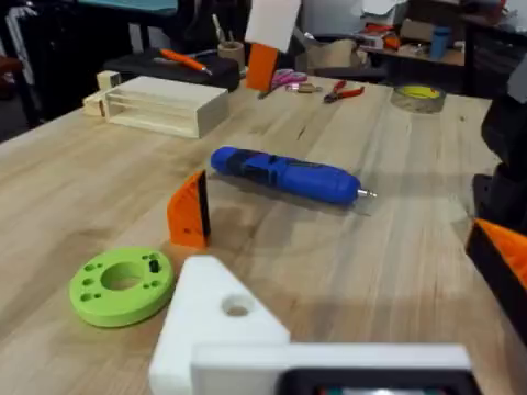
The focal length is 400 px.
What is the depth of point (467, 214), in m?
0.50
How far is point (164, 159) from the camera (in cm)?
59.4
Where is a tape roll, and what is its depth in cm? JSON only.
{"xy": [419, 98], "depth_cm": 79.1}
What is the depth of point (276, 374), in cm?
10.0
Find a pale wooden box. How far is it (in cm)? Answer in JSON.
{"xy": [163, 104], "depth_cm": 65.7}
